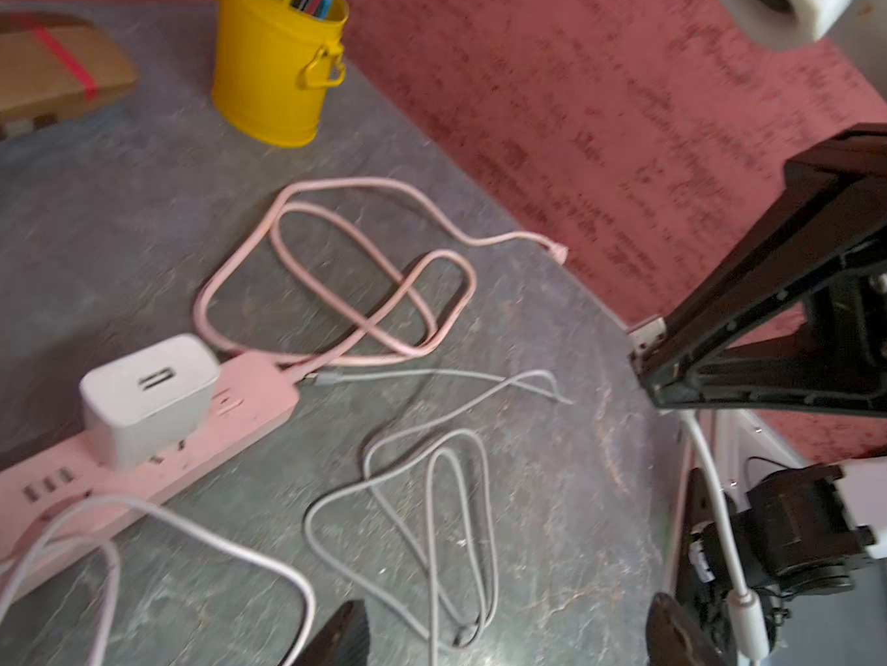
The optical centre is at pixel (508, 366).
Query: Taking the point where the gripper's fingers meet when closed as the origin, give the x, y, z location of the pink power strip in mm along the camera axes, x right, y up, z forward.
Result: (-206, 4, 108)
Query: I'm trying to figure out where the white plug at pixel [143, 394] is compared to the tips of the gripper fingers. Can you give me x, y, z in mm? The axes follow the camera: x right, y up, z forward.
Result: (-153, 40, 91)
